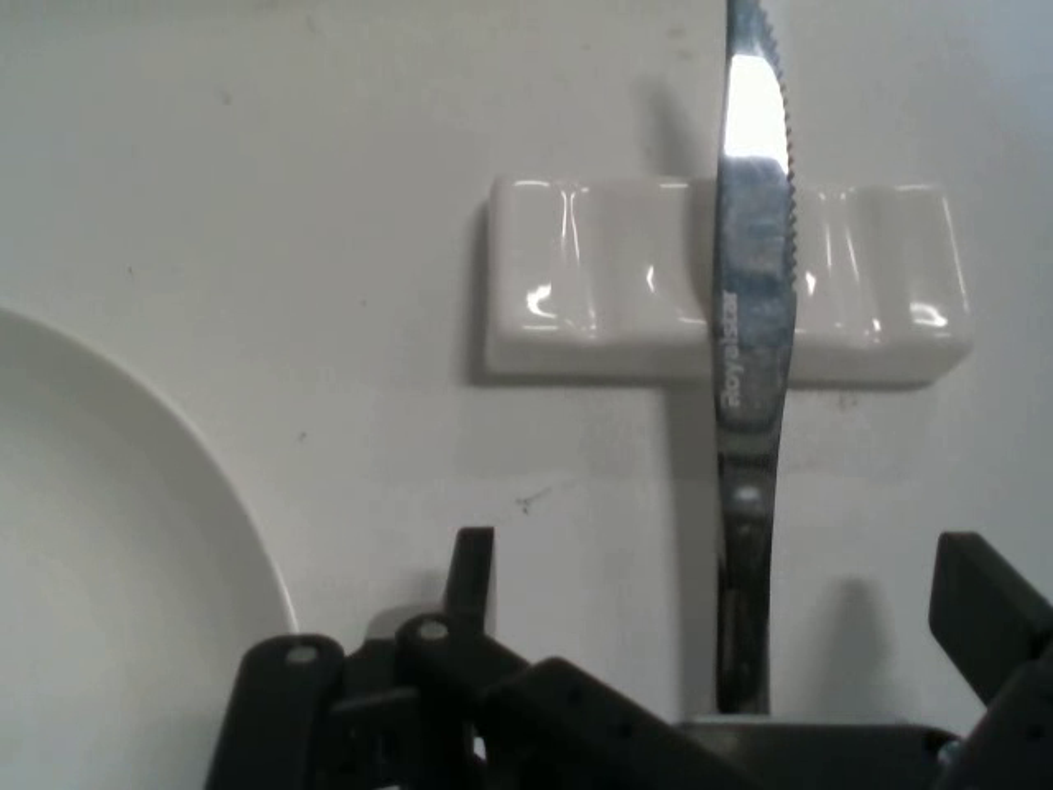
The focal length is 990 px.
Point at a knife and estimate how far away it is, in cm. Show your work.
Position in the image: (754, 300)
Edge pixels: (714, 356), (790, 356)
Span in pixels = 790 - 714 = 76 px
Real span ≈ 1.6 cm
Distance = focal length * real span / span in pixels = 990 * 1.6 / 76 = 20.8 cm
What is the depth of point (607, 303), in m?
0.21
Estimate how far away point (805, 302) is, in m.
0.21
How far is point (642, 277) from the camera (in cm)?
21.4
